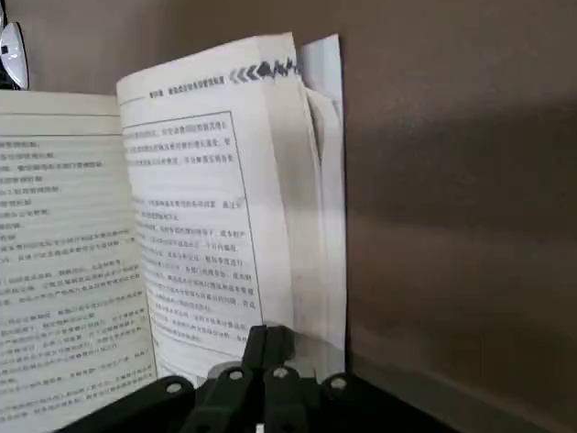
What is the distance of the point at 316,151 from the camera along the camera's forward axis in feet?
0.42

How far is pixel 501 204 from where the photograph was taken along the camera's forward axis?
0.09 metres

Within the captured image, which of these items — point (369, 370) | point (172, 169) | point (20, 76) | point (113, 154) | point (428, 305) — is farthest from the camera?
point (20, 76)

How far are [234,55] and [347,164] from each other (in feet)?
0.19

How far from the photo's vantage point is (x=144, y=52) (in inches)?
9.71

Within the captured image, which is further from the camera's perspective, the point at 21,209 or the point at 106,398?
the point at 106,398

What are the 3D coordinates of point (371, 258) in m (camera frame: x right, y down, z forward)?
(0.028, 0.014, 0.120)

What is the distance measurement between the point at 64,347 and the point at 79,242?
54mm

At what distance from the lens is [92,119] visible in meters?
0.18

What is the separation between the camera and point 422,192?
10.2 centimetres

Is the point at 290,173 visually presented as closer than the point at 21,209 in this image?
Yes

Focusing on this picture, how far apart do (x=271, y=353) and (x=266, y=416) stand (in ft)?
0.14

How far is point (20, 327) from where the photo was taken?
17.0 centimetres

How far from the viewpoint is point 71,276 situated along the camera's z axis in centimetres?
18.1

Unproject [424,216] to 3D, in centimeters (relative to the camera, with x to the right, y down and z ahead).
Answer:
(4.0, 0.0, 10.3)

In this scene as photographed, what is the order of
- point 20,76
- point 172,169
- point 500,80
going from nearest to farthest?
1. point 500,80
2. point 172,169
3. point 20,76

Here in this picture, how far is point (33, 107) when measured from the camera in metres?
0.17

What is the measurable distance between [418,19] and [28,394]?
0.23 m

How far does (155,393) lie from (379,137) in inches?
3.94

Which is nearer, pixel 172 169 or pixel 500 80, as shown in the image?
pixel 500 80

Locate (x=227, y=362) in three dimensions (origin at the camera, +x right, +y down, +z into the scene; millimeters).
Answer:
(-29, 69, 168)

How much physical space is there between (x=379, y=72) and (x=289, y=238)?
0.07 metres

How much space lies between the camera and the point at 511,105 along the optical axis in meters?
0.08
